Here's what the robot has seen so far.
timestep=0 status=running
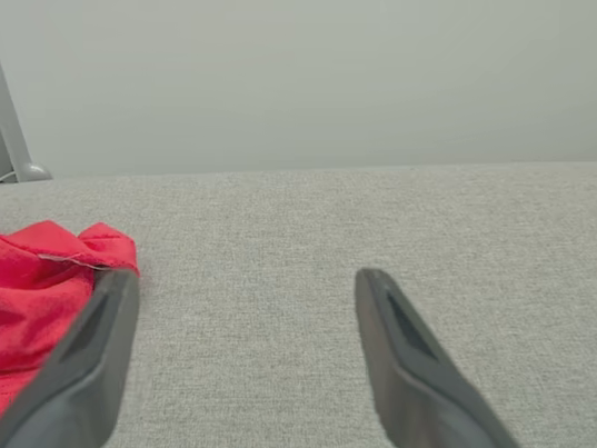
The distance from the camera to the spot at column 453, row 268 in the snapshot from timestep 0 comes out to 13.4 inches.
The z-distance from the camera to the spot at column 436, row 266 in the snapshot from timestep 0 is 13.5 inches.
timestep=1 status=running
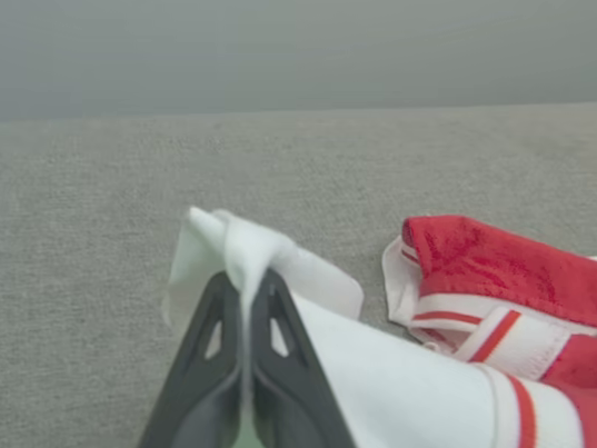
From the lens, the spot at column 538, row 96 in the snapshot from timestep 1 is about 29.2 inches away.
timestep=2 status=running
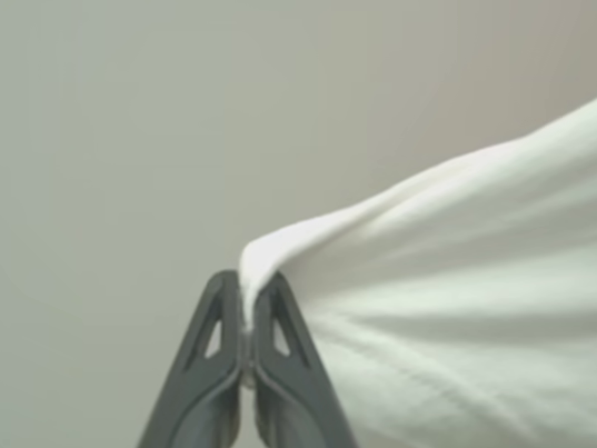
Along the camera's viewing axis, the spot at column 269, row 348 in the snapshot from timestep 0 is 11.2 inches out.
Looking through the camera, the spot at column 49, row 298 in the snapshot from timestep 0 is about 10.1 inches away.
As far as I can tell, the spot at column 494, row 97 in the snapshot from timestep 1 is 28.3 inches from the camera.
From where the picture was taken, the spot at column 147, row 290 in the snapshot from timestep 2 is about 15.7 inches away.
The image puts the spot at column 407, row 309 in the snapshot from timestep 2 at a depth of 5.4 inches.
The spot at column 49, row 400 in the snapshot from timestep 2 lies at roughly 16.3 inches from the camera.
